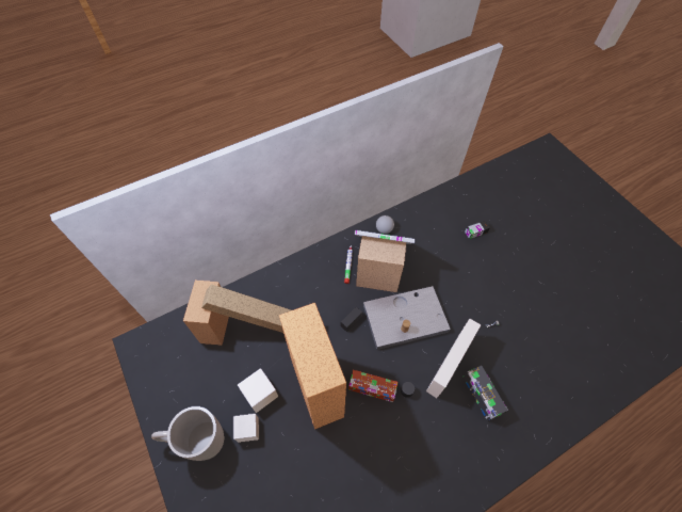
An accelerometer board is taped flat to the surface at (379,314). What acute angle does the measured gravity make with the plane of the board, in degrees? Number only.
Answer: 90
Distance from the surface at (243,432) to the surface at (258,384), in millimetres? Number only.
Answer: 91
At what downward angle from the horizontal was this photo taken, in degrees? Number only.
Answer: 59
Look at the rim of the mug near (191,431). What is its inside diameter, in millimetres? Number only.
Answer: 77
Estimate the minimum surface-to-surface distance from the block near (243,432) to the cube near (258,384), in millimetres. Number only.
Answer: 10
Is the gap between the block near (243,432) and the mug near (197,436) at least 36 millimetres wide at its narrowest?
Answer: no
